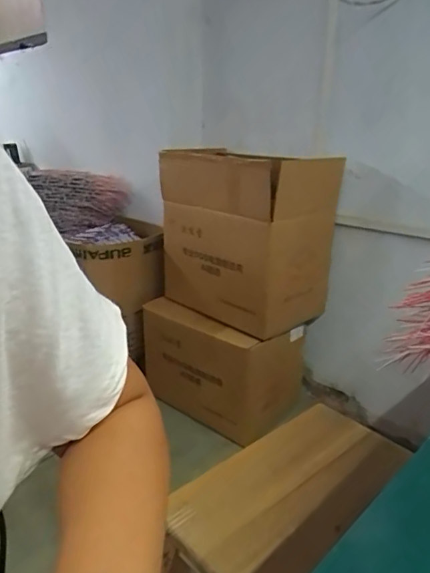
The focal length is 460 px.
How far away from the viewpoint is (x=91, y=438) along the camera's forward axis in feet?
0.975

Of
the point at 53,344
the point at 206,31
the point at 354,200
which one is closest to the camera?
the point at 53,344

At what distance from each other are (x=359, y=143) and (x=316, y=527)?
953 millimetres

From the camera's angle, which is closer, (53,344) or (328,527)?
(53,344)

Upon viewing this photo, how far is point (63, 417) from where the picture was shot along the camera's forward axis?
11.19 inches

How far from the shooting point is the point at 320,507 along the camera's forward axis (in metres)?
0.608

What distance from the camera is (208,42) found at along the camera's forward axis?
62.46 inches

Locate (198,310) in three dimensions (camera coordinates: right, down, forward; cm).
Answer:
(-5.1, 7.6, 143.3)

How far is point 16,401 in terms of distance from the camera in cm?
27.0

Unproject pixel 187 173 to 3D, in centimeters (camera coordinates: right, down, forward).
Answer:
(-8.0, -33.4, 135.6)

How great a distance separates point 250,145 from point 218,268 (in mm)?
486

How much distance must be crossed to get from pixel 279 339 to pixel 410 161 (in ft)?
2.169

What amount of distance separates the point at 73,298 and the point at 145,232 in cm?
133.8

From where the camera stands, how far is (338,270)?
148.2 centimetres

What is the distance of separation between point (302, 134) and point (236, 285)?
51.3 cm

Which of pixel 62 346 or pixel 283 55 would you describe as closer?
pixel 62 346

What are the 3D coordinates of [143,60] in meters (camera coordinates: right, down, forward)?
(-0.277, -0.872, 1.773)

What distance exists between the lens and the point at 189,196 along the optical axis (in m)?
1.383

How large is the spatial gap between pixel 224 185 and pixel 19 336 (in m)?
1.077

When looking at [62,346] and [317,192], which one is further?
[317,192]

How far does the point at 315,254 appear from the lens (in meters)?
1.366

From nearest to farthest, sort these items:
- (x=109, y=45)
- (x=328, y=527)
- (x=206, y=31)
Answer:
(x=328, y=527) → (x=206, y=31) → (x=109, y=45)

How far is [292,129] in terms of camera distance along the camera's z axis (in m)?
1.439
